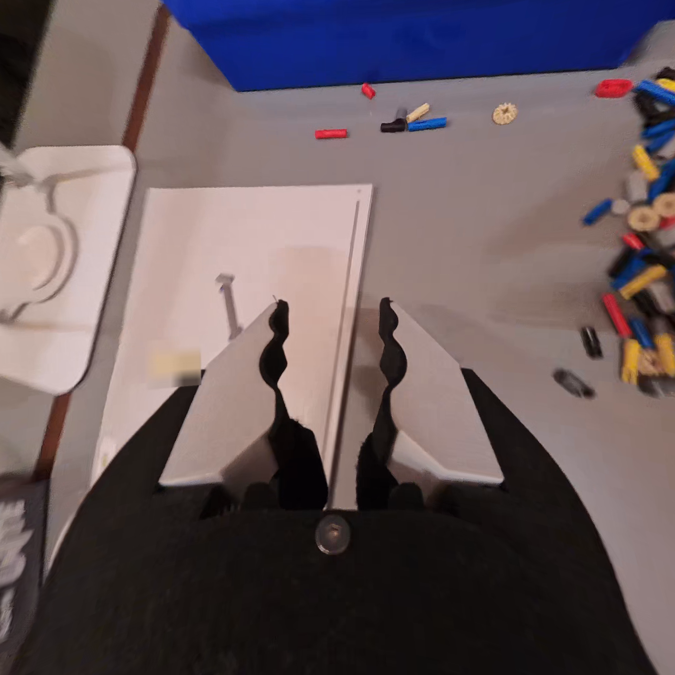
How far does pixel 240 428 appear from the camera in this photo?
0.073 metres

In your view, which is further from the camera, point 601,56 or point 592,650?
point 601,56

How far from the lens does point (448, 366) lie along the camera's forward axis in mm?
94

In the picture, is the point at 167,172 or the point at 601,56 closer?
the point at 601,56

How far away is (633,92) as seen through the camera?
0.161 m

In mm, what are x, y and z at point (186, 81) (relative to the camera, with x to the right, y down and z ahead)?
(-134, -227, 251)

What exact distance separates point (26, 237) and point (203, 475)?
0.356 meters

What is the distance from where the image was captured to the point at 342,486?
7.08 inches

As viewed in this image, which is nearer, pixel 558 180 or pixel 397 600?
pixel 397 600

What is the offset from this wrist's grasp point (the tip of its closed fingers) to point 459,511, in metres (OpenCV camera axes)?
(0.025, 0.050, -0.095)

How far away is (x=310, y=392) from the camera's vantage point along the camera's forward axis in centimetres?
18.9

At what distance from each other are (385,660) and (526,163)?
0.227 meters

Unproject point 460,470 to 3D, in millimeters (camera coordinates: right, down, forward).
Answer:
(28, 30, 64)

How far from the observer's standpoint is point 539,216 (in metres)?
0.167

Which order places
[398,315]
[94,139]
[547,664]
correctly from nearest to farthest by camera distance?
[547,664] → [398,315] → [94,139]

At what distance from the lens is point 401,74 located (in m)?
0.192

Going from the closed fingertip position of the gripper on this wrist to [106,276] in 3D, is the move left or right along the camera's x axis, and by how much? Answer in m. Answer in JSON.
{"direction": "left", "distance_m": 0.201}

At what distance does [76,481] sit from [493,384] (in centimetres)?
32.8

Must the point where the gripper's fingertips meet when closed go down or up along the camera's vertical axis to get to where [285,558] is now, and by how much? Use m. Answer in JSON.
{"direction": "down", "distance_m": 0.051}

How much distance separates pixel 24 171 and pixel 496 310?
40.6cm

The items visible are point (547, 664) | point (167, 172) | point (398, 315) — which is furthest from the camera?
point (167, 172)

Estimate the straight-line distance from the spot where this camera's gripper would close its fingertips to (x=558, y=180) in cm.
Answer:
15.2

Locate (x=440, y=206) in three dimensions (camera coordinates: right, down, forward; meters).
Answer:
(0.066, -0.085, 0.182)

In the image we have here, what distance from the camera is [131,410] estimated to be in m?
0.223

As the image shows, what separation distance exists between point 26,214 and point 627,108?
483 millimetres

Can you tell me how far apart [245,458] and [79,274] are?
29.5 cm

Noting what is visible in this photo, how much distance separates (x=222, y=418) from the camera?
0.249 feet
